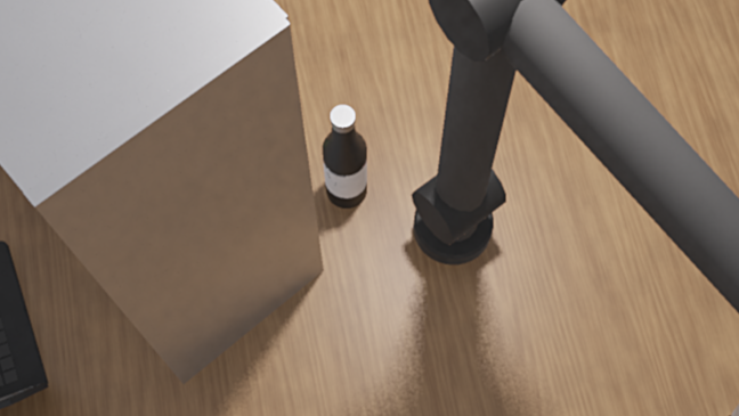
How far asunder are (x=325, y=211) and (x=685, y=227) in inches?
27.06

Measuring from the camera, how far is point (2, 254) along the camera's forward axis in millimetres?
1390

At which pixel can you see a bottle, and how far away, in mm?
[344, 161], 1290 mm

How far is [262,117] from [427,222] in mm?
474

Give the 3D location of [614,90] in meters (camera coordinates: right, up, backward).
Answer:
(0.210, 0.101, -0.837)

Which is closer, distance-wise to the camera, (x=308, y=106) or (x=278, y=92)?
(x=278, y=92)

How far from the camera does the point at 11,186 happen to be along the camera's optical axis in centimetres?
144.2

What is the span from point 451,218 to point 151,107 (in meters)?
0.56

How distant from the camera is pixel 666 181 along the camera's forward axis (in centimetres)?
82.4

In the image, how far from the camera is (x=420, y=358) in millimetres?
1345

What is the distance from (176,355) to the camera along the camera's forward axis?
48.10 inches

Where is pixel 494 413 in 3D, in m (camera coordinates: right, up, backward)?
(0.169, -0.277, -1.316)

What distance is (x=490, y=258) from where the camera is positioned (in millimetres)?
1400

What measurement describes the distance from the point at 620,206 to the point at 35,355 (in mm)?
844

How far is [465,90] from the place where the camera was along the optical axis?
0.99 m

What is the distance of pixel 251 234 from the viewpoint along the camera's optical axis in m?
1.10
